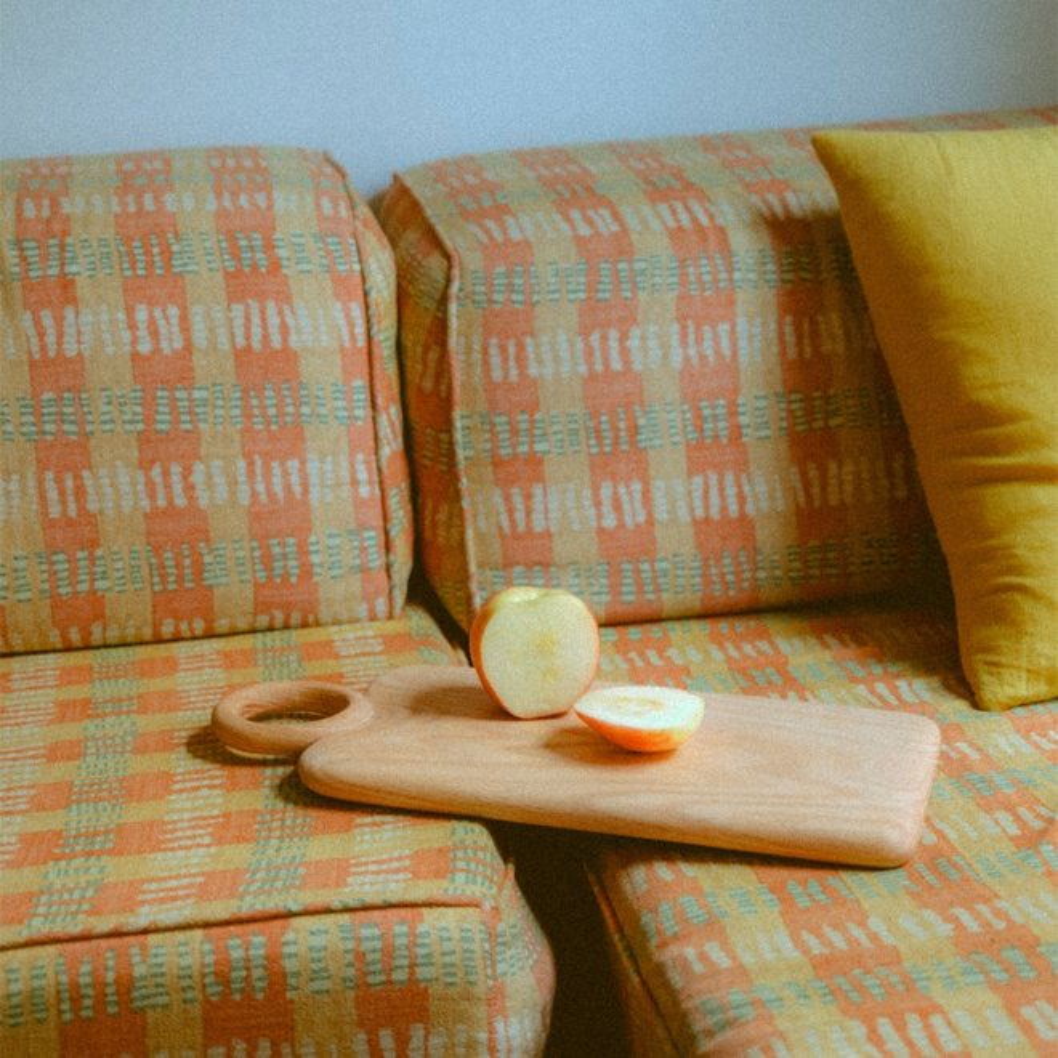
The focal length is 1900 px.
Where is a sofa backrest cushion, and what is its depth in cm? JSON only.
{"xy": [650, 377], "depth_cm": 131.1}
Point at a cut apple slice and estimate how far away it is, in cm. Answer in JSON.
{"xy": [643, 715], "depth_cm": 109.8}
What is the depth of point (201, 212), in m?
1.295
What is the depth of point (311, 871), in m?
1.042
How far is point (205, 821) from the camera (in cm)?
108.5
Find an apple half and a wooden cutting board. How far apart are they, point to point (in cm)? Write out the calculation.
Apple half: at (534, 650), depth ≈ 113.8 cm
Wooden cutting board: at (640, 795), depth ≈ 106.9 cm
Difference in the image plane ≈ 9.8 cm
Depth difference = 113.8 - 106.9 = 6.9 cm
Distance = √(difference in the image plane² + depth difference²) = √(9.8² + 6.9²) = 12.0 cm
